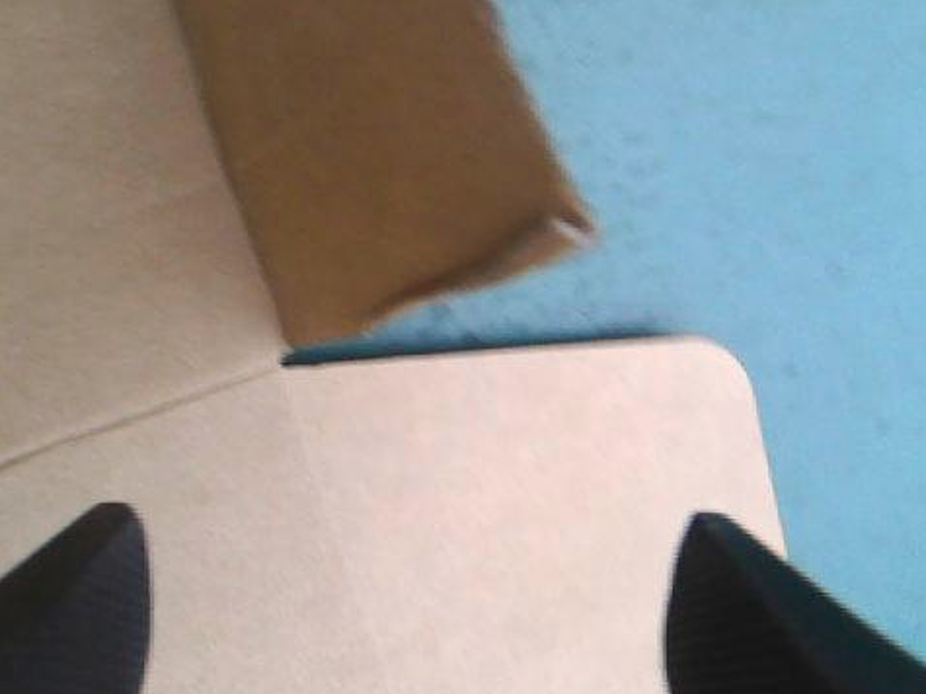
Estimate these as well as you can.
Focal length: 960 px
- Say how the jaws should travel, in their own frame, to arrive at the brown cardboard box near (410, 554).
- 0.001 m to the right; 0.046 m down; 0.072 m forward
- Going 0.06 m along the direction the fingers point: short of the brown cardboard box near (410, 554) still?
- Yes
